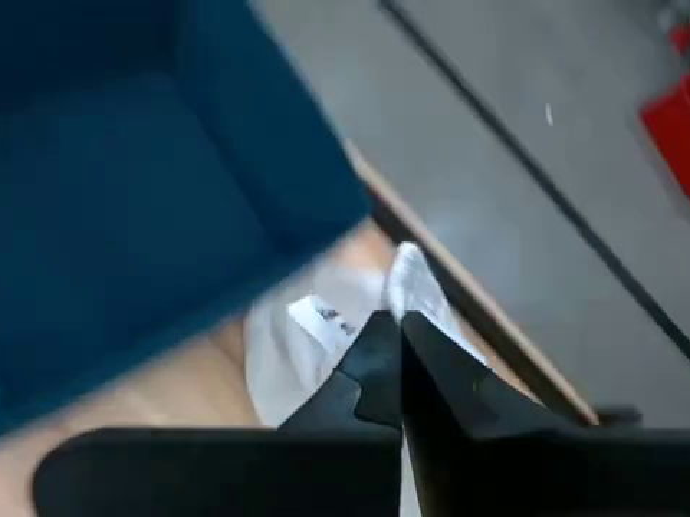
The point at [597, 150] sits 1.811 m from the camera.
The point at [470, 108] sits 1.624 m from the camera.
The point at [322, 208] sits 0.362 m from the camera.
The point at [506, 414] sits 0.061 m from the camera.
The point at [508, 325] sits 0.486 m from the camera.
